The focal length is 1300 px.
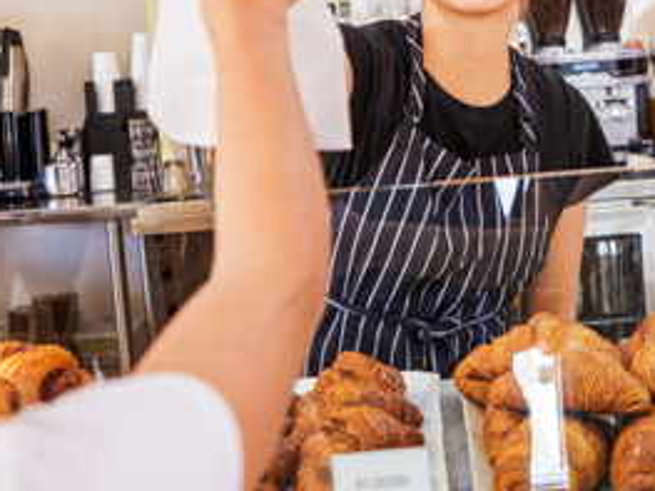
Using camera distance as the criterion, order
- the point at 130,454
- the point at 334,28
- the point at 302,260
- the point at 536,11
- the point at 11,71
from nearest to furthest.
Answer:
1. the point at 130,454
2. the point at 302,260
3. the point at 334,28
4. the point at 536,11
5. the point at 11,71

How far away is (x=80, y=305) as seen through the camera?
5.36m

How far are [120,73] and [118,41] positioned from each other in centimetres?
14

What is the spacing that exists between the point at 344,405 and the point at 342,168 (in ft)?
3.63

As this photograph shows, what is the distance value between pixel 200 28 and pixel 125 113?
4354 millimetres

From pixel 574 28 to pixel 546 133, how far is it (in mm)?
2056

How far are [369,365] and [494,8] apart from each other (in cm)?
135

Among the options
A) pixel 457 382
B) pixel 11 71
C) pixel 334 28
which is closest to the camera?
pixel 334 28

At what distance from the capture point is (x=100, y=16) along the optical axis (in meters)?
5.72

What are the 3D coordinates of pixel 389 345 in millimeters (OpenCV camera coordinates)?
(68, 107, 1417)

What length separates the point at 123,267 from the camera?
495cm

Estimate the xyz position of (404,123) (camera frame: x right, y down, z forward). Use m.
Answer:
(0.15, -0.23, 2.50)

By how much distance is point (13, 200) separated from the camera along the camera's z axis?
5117 millimetres

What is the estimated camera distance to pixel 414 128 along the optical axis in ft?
8.16

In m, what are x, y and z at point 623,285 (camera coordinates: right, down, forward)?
(0.31, 0.04, 1.34)

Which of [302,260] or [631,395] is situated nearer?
[302,260]

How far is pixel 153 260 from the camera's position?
1588 millimetres

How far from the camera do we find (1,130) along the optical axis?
5377 mm

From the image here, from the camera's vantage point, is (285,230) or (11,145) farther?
(11,145)

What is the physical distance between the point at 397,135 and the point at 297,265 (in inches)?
65.4

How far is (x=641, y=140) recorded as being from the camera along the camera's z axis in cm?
447

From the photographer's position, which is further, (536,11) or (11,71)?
(11,71)

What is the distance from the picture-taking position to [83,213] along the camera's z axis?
4787 millimetres
